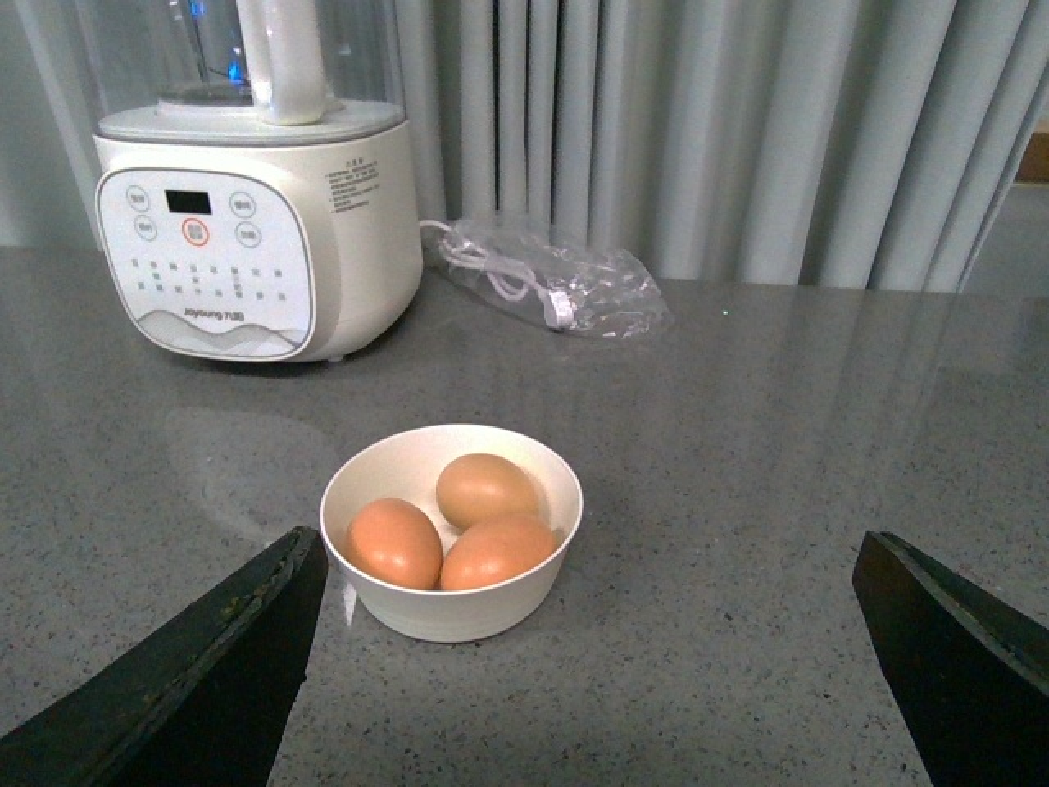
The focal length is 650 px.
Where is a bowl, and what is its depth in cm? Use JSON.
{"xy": [402, 466], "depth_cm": 34.3}
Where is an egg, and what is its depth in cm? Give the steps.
Location: (390, 541)
Endpoints: (349, 526), (441, 556)
Size in the image = √((441 − 349)² + (556 − 526)²) = 97 px
Real size ≈ 4.5 cm
Distance from the camera = focal length × real size / size in the image = 650 × 4.5 / 97 = 30.2 cm
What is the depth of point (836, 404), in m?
0.48
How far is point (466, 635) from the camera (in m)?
0.28
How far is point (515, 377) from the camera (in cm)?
50.4
